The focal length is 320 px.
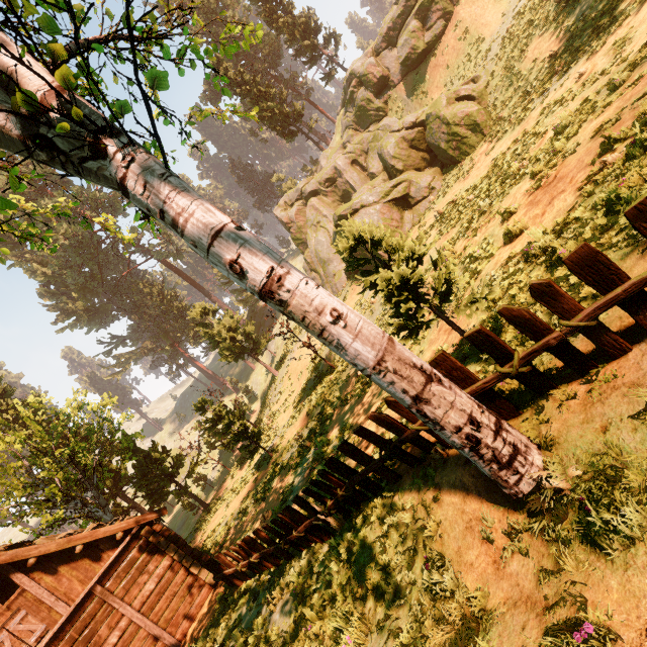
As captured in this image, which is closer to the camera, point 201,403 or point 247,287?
point 247,287

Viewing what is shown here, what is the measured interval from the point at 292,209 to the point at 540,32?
25649 millimetres

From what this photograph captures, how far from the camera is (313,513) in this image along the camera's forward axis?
7367mm

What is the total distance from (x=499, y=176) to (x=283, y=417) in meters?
20.2

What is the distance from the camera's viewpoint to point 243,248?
3.31 meters

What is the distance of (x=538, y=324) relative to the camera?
373 cm

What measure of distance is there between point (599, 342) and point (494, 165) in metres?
13.9

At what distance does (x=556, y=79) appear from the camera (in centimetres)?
1414

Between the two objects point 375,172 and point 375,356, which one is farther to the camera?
point 375,172

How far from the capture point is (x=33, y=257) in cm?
6147

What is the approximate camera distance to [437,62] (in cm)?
2512

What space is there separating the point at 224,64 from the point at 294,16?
33.8 feet

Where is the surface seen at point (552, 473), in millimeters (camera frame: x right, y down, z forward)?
(2455, 1610, 3469)

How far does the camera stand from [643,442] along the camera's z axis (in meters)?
2.94

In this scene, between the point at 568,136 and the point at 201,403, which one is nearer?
the point at 568,136

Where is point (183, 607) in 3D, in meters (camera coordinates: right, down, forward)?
(-5.02, 10.17, 11.60)

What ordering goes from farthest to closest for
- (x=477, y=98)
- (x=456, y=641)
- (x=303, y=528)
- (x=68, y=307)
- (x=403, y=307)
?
(x=68, y=307) → (x=477, y=98) → (x=303, y=528) → (x=403, y=307) → (x=456, y=641)

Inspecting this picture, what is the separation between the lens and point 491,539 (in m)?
3.91

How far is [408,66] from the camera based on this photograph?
2614 centimetres

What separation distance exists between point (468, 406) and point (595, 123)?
383 inches

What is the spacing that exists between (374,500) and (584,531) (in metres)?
3.66

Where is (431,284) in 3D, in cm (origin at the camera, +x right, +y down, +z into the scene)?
(446, -161, 1339)

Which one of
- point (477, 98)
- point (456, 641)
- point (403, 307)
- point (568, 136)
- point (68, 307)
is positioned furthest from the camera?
point (68, 307)
